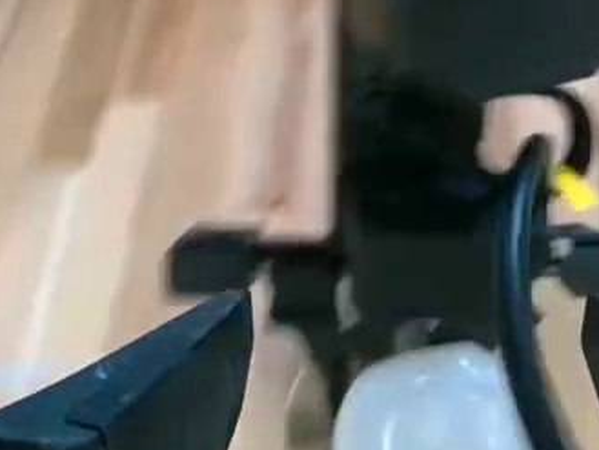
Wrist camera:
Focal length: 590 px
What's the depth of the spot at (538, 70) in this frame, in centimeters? about 14.1 cm
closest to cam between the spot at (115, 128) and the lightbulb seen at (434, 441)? the lightbulb seen at (434, 441)
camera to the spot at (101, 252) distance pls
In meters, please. about 0.349 m
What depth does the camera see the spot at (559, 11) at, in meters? about 0.132 m
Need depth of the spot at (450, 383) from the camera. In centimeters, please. about 17.2 cm
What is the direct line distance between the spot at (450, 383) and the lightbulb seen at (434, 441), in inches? about 0.7 in
